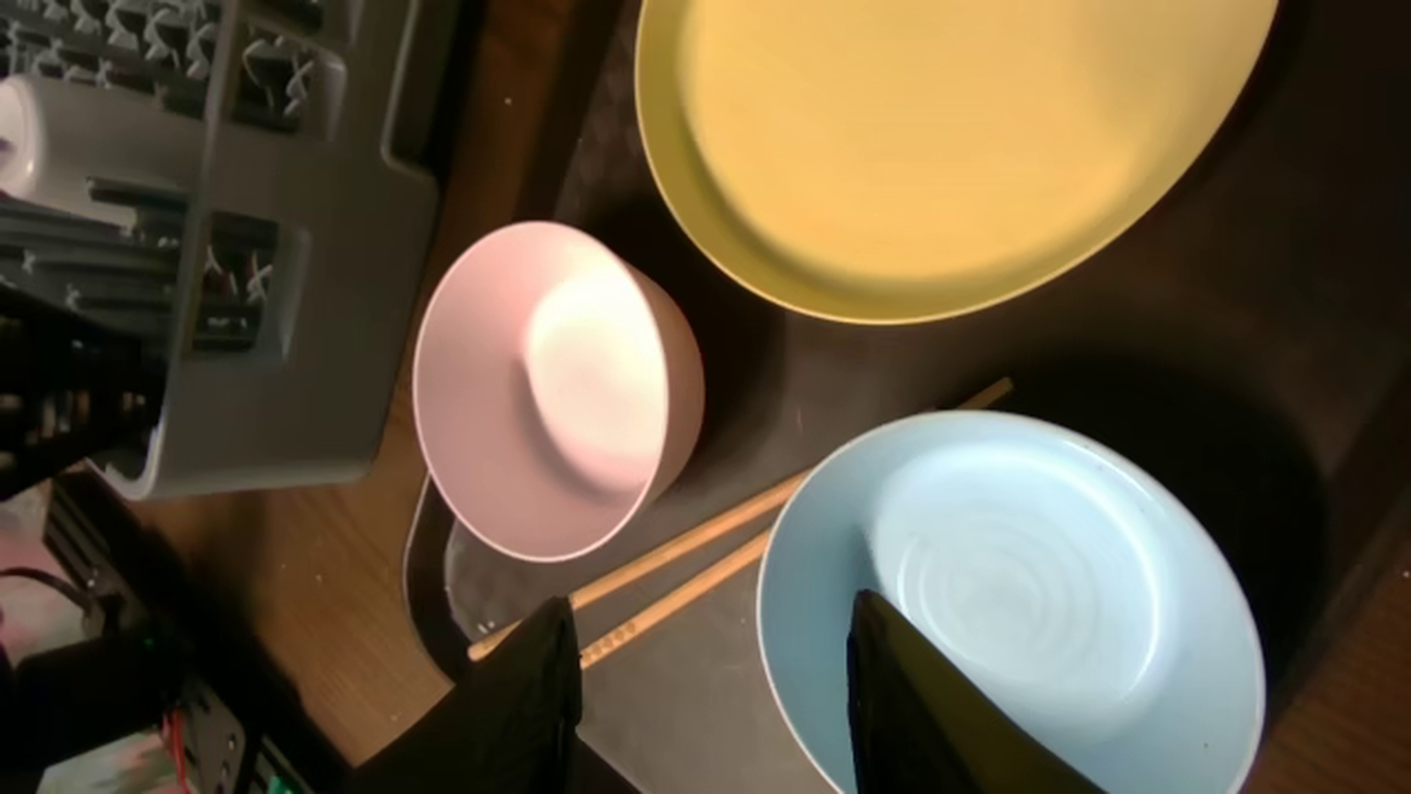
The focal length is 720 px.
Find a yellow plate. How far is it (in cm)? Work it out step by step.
Pixel: (913, 146)
Edge pixels: (651, 162), (1191, 162)
Apparent span = 1191 - 651 = 540 px
Real span ≈ 16.6 cm
Depth = focal length · real span / apparent span = 720 · 16.6 / 540 = 22.1 cm
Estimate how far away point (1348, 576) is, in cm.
18.2
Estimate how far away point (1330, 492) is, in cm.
18.2
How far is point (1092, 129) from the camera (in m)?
0.203
